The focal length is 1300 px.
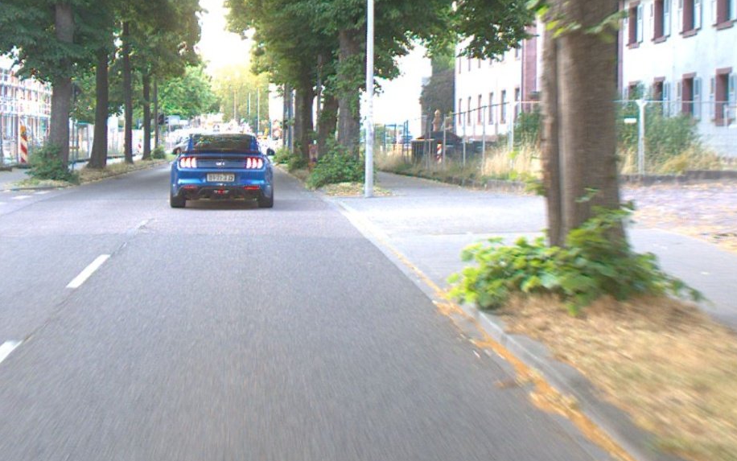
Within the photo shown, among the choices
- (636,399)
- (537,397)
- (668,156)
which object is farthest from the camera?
(668,156)

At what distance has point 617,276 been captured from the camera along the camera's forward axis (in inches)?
383

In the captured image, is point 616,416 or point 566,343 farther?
point 566,343

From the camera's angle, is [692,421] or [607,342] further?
[607,342]

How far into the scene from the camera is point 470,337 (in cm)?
941

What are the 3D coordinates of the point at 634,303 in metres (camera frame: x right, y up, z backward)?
(1.89, -0.49, -9.47)

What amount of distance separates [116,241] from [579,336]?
872 cm

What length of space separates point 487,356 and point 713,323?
1620 mm

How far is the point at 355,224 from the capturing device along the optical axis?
20.0 metres

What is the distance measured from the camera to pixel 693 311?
31.4ft

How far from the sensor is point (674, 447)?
6.10m

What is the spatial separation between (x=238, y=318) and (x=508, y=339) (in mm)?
2134

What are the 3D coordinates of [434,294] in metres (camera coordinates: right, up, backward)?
(0.59, -0.55, -11.87)

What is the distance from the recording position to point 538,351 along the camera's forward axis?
8513 mm

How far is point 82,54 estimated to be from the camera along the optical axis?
124 feet

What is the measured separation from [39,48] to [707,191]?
2069 cm

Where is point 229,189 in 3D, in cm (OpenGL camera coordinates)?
(-245, 69, -2287)

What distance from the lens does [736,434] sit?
6.16m

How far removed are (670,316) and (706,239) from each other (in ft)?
25.5

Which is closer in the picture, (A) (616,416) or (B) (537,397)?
(A) (616,416)

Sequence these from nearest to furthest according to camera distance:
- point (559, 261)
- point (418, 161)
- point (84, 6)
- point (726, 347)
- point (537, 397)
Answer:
point (537, 397), point (726, 347), point (559, 261), point (84, 6), point (418, 161)

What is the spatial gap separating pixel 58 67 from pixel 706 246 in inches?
1024

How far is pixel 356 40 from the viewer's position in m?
34.7
